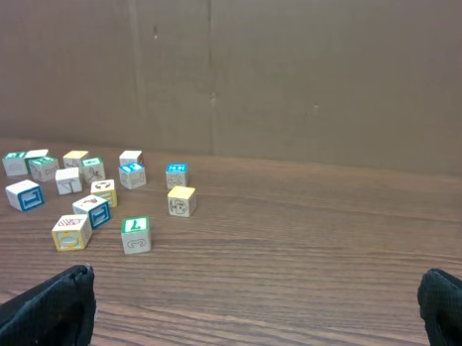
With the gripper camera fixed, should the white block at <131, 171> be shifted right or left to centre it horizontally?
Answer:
right
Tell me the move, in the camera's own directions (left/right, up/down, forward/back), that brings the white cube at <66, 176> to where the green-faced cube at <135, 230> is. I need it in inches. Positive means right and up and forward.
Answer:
(5.8, -2.3, -4.3)
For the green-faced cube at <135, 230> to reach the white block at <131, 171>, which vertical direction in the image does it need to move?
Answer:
up
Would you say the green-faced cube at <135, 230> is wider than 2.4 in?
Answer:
No
